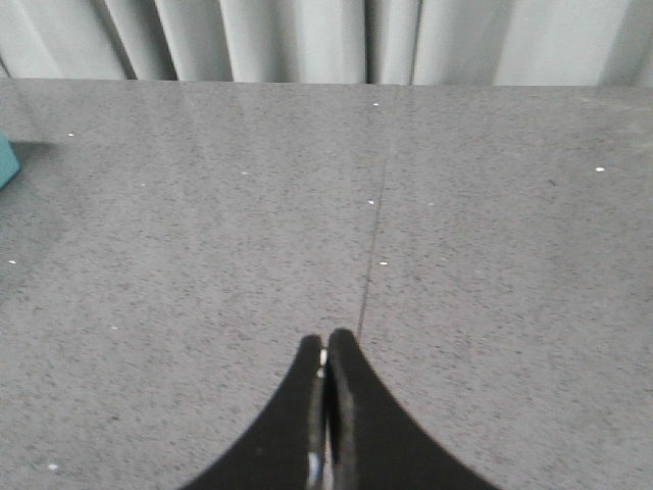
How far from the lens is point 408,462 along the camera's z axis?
0.065 m

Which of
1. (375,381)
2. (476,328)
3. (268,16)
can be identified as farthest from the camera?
(268,16)

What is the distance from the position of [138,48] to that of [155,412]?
1.775 feet

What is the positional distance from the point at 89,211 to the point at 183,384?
24.8 cm

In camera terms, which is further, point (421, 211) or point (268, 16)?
point (268, 16)

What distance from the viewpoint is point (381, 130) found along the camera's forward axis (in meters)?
0.594

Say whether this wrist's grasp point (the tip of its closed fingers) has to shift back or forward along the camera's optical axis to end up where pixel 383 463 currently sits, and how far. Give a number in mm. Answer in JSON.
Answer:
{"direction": "back", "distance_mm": 52}

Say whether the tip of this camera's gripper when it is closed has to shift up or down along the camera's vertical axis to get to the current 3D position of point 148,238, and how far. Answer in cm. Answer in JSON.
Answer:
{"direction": "up", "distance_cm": 2.7}

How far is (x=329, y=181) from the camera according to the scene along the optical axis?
0.536 meters

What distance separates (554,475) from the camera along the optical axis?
0.315 m

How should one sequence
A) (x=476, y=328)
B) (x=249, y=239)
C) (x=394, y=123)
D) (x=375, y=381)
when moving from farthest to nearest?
(x=394, y=123), (x=249, y=239), (x=476, y=328), (x=375, y=381)

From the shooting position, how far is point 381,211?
1.629 feet

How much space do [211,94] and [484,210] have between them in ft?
1.317

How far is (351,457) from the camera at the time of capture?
7.0 cm

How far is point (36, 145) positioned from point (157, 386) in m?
0.408

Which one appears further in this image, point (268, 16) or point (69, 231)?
point (268, 16)

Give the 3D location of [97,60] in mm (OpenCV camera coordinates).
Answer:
(-324, -247, 727)

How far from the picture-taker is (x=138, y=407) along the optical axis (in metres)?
0.370

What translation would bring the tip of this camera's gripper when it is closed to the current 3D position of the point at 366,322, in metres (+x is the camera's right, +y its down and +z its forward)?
(0.032, 0.040, 0.289)

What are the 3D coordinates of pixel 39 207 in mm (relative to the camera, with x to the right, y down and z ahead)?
(-305, -27, 544)

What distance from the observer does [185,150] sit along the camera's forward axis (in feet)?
1.961

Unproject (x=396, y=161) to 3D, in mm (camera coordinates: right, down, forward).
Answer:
(80, -78, 551)

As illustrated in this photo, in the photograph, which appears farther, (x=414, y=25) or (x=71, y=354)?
(x=414, y=25)

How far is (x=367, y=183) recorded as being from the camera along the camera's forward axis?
20.80 inches

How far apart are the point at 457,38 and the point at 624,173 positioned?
0.822ft

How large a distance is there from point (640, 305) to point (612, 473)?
14.2 centimetres

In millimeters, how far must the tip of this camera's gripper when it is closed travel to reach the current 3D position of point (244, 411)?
269
